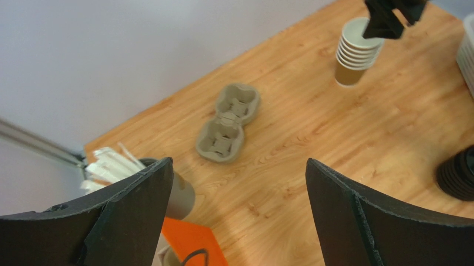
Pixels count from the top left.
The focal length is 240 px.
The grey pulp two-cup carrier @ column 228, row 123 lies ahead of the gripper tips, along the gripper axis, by 0.311 m.
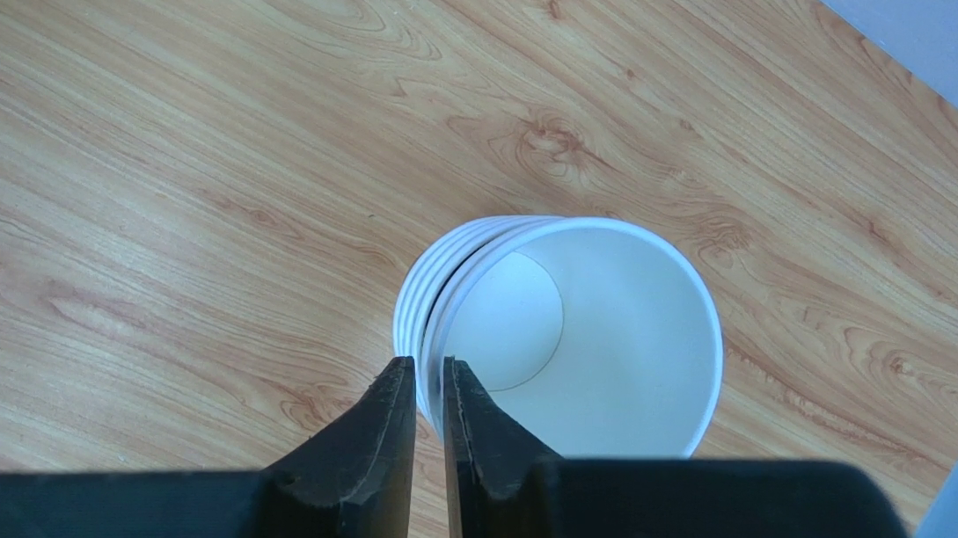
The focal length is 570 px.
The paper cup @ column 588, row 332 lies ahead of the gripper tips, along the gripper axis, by 0.048 m.
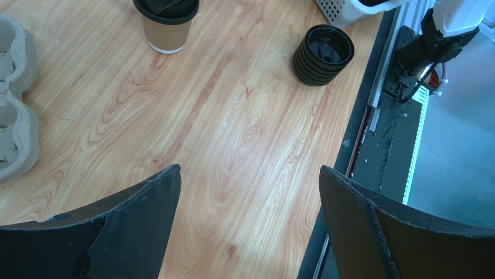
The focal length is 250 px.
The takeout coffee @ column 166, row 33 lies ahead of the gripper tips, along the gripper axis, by 0.275 m.
